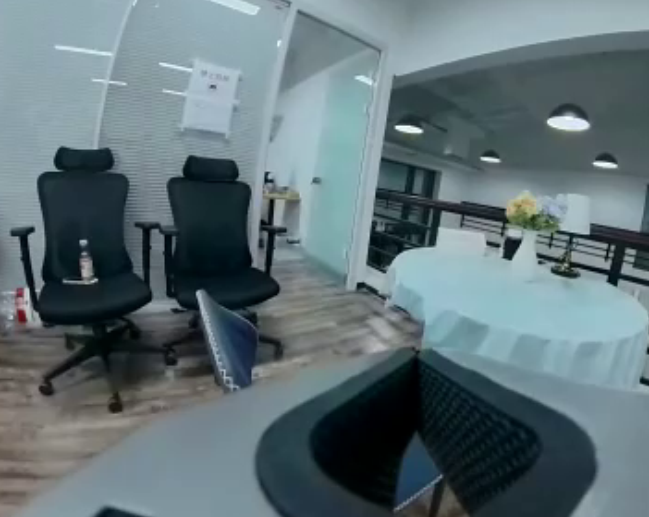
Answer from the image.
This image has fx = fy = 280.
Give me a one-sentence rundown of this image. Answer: An office area with black swivel chairs against a glass partition, a round cloth-covered table with flowers near a railing, and a dark, angular object with a hollow centre up close.
does the camera sit more than 2.3 meters from the spot at pixel x=285, y=185
True or false? Answer: True
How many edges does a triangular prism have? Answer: A triangular prism has 9 edges.
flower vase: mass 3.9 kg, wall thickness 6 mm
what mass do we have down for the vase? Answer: The vase's mass is listed as 3.9 kg.
How much distance separates the camera from the table at x=522, y=314? No need to be exact. Answer in a sentence. Answer: The distance between the lens and the table at x=522, y=314 is 0.6 meters.
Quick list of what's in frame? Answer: Office chairs, small bottle, round table, tablecloth, flowers in a vase, lamps, railing, glass door, paper sign.
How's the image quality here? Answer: Soft and slightly blurry, wide-angle distortion, cool indoor light.
